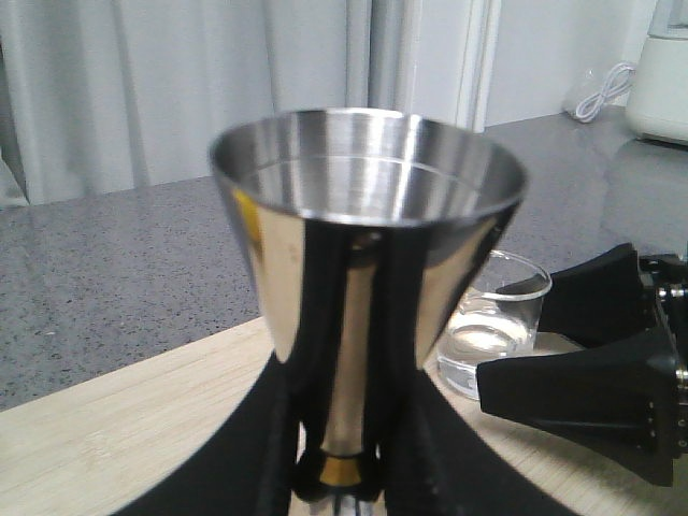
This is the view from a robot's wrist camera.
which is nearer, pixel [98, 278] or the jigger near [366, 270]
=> jigger near [366, 270]
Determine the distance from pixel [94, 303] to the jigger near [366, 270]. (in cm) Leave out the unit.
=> 35.2
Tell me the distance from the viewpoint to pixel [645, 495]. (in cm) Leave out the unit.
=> 22.0
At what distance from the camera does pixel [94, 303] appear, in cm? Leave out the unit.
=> 36.6
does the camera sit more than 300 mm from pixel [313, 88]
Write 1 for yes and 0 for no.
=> 1
